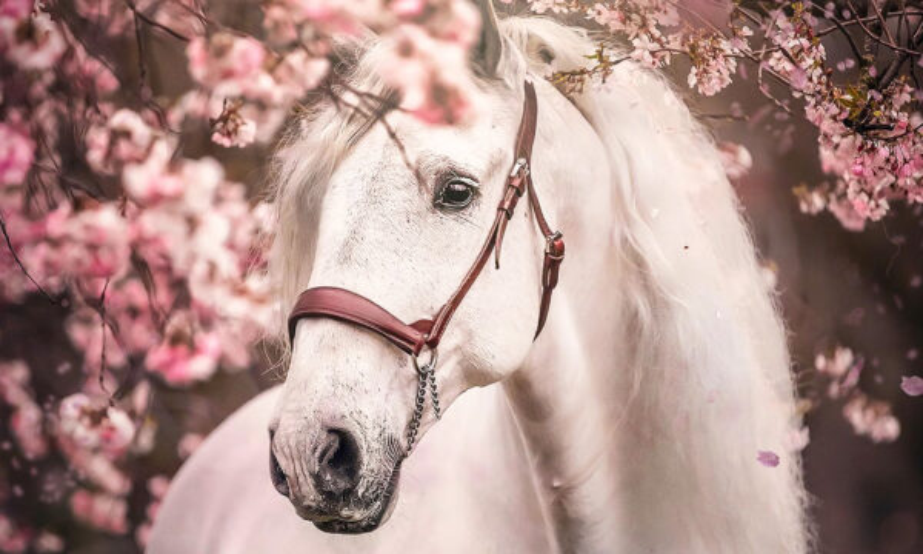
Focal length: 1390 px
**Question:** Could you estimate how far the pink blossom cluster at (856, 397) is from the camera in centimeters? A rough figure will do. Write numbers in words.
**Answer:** One hundred seventy-eight centimetres

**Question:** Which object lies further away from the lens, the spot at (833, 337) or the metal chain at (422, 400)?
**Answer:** The spot at (833, 337)

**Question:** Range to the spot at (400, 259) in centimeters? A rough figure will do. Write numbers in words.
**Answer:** One hundred forty centimetres

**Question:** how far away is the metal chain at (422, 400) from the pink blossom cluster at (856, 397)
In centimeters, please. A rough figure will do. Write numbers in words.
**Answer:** Sixty-seven centimetres

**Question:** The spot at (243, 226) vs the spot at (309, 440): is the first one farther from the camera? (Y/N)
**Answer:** Y

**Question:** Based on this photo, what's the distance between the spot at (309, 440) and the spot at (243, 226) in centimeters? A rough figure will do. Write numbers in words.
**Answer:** Thirty-nine centimetres

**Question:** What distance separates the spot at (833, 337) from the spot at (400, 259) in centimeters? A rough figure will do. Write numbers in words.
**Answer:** Sixty-five centimetres

